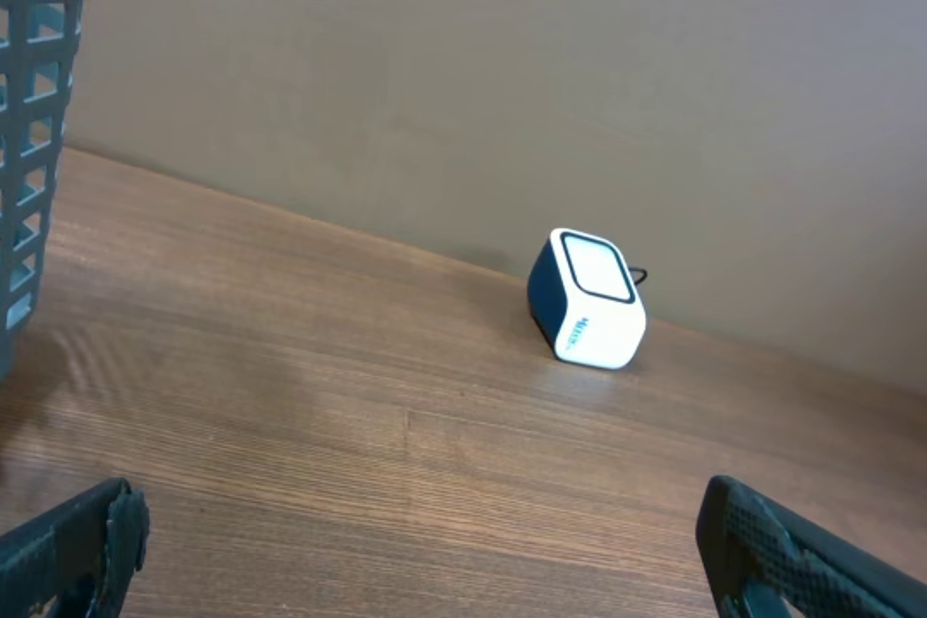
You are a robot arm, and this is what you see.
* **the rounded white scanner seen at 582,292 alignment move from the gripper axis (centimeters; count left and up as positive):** (-15, -14)
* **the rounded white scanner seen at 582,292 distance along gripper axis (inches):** 15
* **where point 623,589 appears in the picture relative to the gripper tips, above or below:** below
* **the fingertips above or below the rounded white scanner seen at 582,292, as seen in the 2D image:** below
